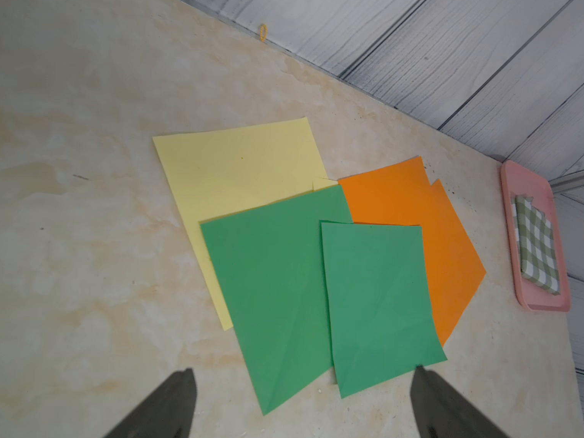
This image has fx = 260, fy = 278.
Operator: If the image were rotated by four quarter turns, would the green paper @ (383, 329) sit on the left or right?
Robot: Right
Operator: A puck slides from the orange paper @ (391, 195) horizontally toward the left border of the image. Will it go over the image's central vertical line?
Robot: Yes
